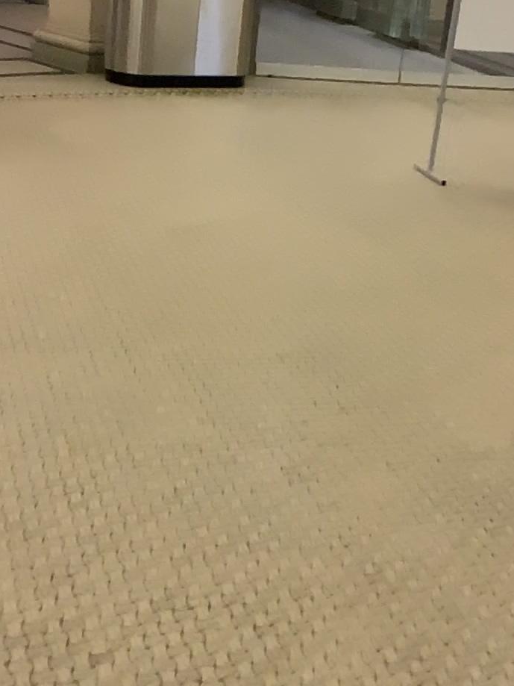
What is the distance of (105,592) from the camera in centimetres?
260

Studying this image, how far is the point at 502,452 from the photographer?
11.4 ft

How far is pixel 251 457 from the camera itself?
326 centimetres

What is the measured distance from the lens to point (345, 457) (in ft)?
10.9

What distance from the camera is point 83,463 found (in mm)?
3129

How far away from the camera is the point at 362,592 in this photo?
271cm
